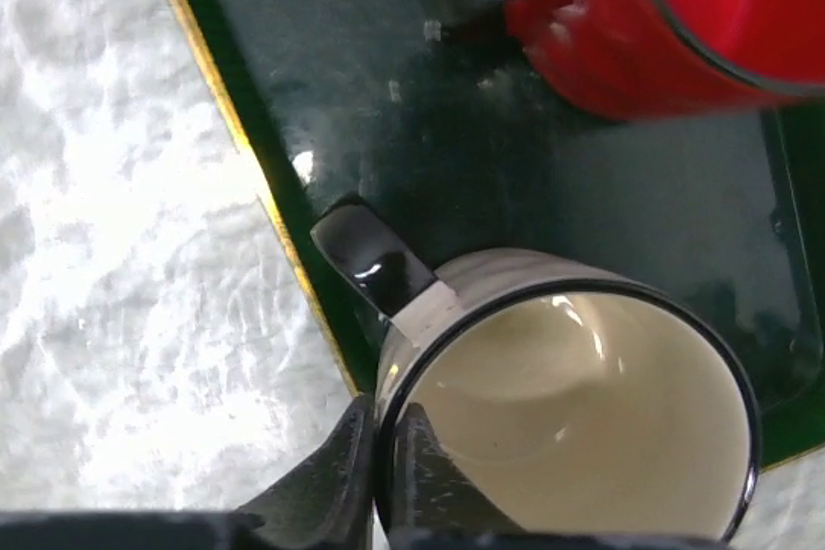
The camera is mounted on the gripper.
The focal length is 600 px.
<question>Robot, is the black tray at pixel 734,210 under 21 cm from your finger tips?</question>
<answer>Yes</answer>
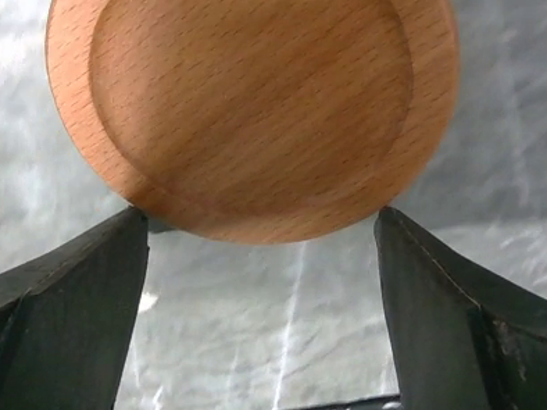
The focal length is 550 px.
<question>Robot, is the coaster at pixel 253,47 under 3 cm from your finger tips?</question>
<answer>No</answer>
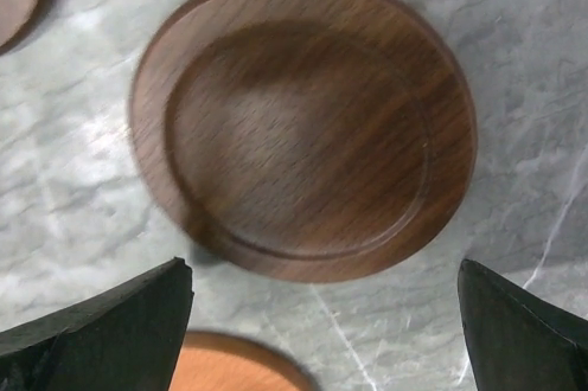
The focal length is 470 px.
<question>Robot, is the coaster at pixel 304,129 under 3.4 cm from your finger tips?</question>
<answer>No</answer>
